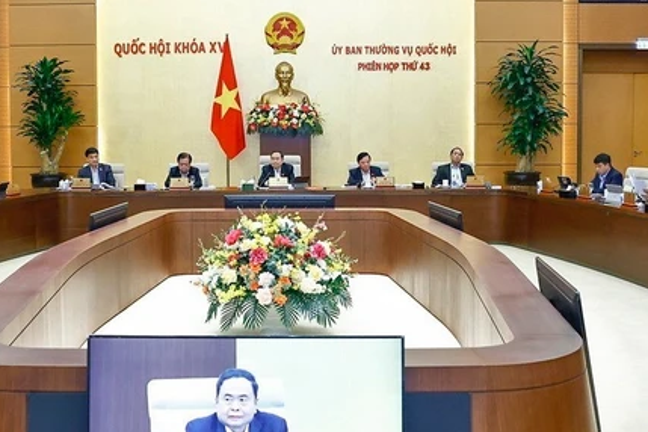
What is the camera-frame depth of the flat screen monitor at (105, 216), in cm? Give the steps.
Opposite edges: (88, 223), (128, 208)
Real span across the view ≈ 31.8 cm
Span in pixels = √((128 - 88)² + (223 - 208)²) = 43 px
Focal length ≈ 780 px
Distance = focal length × real span / span in pixels = 780 × 31.8 / 43 = 576.8 cm
